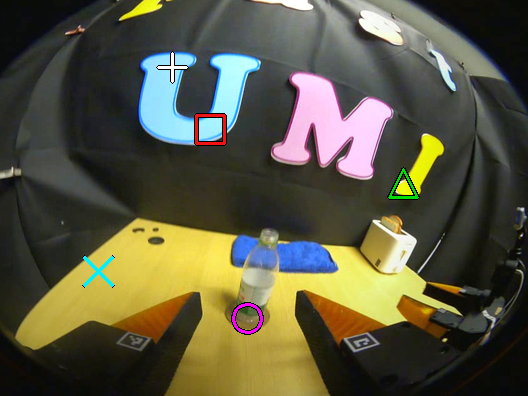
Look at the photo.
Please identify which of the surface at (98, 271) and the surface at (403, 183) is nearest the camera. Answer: the surface at (98, 271)
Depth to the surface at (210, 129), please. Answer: about 477 mm
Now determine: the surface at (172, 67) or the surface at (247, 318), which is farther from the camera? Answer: the surface at (172, 67)
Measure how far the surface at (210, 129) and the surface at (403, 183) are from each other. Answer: about 674 mm
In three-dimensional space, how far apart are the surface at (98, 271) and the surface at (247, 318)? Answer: about 431 mm
